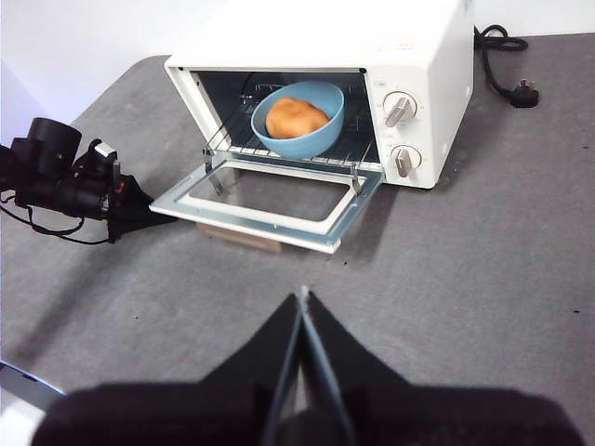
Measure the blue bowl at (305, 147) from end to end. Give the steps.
Actual size ≈ 12.2 cm
Endpoints: (251, 119), (343, 119)
Size in the image = 343 − 251 = 92 px
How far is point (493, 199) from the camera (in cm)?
53.3
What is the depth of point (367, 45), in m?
0.453
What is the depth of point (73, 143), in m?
0.569
